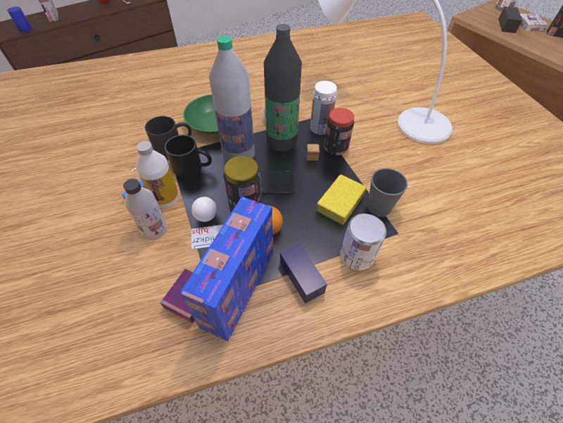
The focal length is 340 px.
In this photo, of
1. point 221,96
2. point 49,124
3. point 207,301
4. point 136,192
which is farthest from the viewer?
point 49,124

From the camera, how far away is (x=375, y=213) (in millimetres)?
798

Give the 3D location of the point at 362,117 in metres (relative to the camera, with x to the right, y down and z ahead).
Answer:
(0.248, -0.286, 1.031)

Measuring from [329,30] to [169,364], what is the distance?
4.298ft

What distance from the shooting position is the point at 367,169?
0.900m

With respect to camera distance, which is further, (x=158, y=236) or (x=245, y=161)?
(x=158, y=236)

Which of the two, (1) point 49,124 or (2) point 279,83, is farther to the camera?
(1) point 49,124

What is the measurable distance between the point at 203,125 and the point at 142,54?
48.9 centimetres

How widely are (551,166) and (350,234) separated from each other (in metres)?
0.671

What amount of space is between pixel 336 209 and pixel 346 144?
0.218 meters

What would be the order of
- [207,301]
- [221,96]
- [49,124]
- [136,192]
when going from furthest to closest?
[49,124] > [221,96] > [136,192] > [207,301]

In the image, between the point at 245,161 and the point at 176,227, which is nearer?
the point at 245,161

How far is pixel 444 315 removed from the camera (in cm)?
161.1

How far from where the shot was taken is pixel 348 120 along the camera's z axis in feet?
2.769

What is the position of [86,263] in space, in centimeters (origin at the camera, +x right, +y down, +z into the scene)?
(-41.9, 11.1, 72.7)

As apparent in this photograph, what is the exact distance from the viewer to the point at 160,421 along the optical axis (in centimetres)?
134.4

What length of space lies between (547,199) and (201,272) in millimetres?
858

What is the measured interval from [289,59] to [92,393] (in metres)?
0.746

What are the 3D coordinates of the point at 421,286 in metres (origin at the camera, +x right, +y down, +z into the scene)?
(0.291, 0.155, 0.701)

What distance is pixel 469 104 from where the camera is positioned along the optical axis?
3.519ft

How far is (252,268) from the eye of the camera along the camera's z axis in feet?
2.055

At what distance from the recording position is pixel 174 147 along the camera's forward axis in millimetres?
874

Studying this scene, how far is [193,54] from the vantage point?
4.069ft
